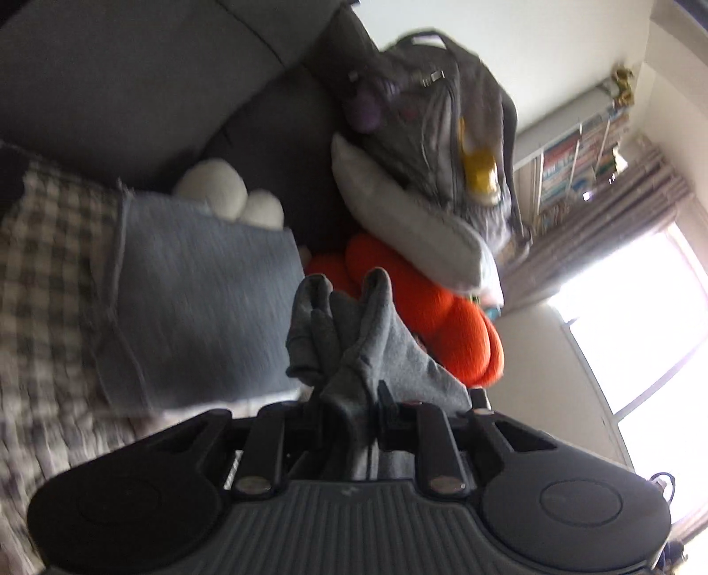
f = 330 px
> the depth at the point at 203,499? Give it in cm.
The camera is 5 cm from the point at 203,499.
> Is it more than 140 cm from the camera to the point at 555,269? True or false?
True
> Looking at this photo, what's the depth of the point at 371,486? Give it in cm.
Looks like 6 cm.
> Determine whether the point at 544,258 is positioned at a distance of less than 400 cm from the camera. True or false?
True
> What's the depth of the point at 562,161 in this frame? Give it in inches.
46 in or so.
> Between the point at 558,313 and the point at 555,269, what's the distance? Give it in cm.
Straight line: 31 cm.
